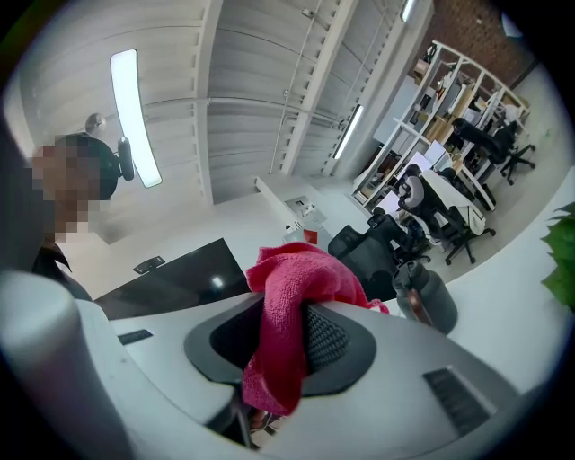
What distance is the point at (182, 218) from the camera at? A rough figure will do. Roughly 175 centimeters from the viewpoint.
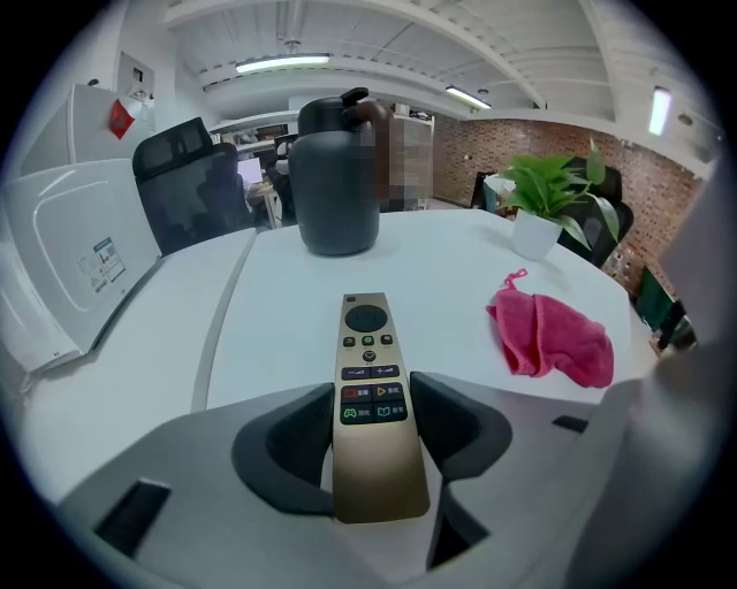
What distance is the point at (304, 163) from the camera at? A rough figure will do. Roughly 18 centimeters from the viewpoint.
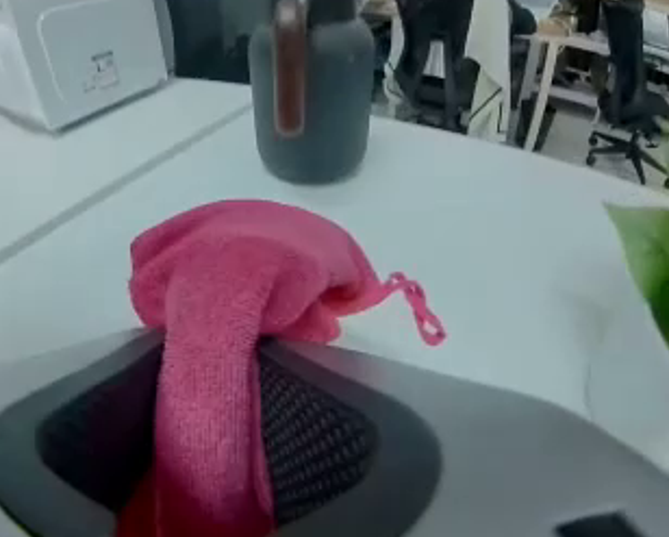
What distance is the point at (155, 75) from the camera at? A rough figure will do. Roughly 52 centimeters from the viewpoint.
